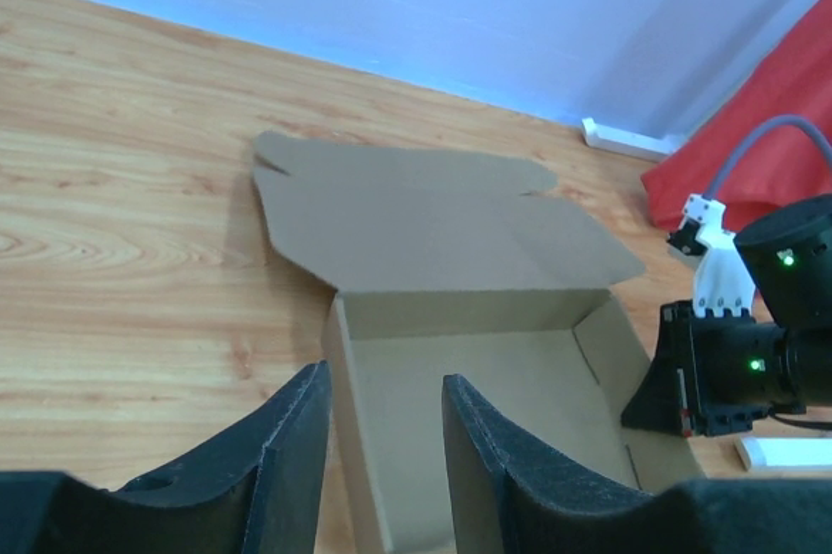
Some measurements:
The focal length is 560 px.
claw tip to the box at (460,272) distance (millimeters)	348
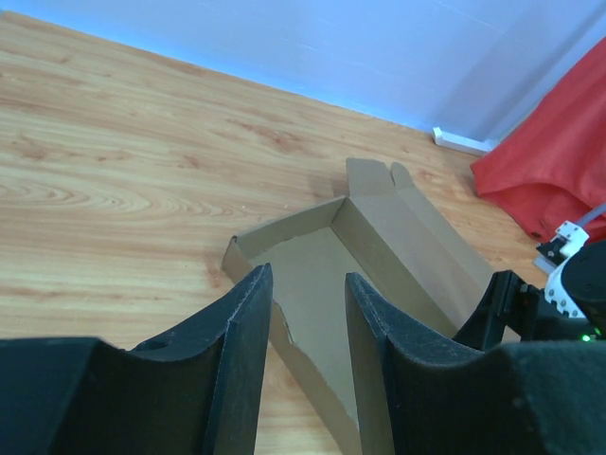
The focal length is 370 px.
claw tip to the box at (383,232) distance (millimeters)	369
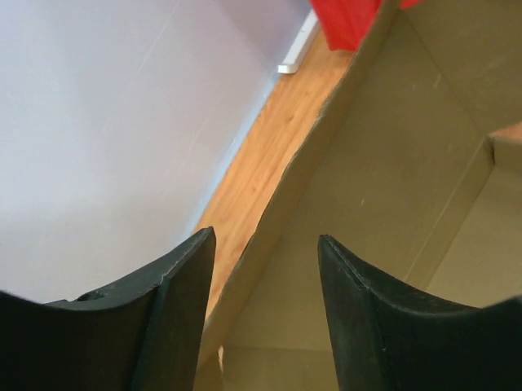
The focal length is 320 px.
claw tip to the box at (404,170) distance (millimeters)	169
